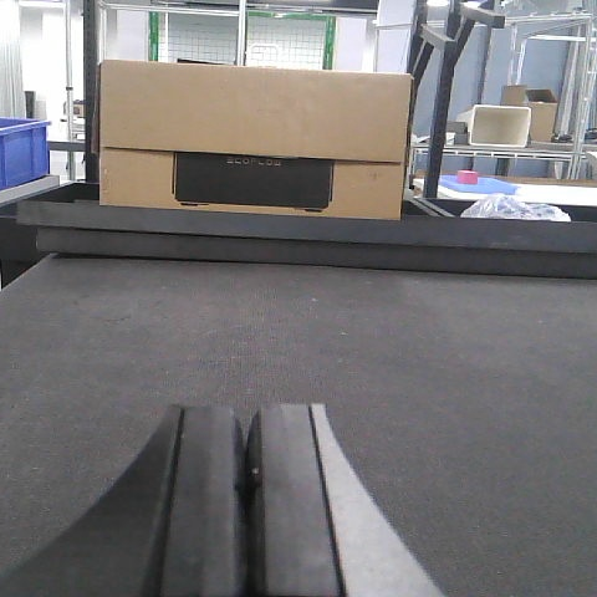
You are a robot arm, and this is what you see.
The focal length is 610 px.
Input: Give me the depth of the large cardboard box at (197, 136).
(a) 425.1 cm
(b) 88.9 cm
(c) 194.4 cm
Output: (b)
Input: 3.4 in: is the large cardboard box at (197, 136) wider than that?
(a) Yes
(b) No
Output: (a)
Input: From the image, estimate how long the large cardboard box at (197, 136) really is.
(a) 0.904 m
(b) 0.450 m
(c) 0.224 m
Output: (b)
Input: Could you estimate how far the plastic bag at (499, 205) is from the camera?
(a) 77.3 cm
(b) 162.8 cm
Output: (b)
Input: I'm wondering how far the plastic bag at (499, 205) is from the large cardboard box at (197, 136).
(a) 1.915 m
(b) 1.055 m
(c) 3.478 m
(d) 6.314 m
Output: (b)
